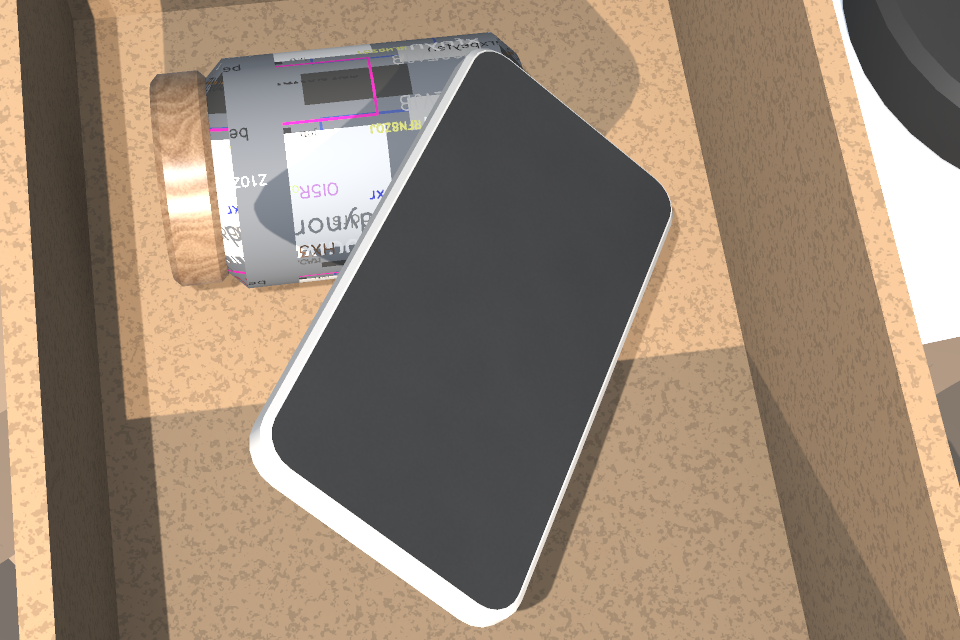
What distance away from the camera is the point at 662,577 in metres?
0.49

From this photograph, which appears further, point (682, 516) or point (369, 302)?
point (682, 516)

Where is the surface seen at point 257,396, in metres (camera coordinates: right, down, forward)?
(-0.063, 0.022, 0.506)

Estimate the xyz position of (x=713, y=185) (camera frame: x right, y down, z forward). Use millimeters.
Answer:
(70, -40, 535)

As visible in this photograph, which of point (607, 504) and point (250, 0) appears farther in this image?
point (250, 0)

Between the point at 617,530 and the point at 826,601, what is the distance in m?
0.06

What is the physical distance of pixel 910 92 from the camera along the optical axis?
53.8cm

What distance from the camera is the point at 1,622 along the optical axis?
0.48 m

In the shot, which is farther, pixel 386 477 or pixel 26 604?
pixel 386 477

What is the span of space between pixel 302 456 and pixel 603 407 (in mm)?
152

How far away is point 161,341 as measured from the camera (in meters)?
0.51

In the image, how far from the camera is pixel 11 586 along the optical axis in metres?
0.48

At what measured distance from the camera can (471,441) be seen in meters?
0.41

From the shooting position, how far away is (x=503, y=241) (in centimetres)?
43.9

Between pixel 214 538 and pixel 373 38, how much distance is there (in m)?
0.17

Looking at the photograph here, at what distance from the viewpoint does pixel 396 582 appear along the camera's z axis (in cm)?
48.8

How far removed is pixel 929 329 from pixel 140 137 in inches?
9.57
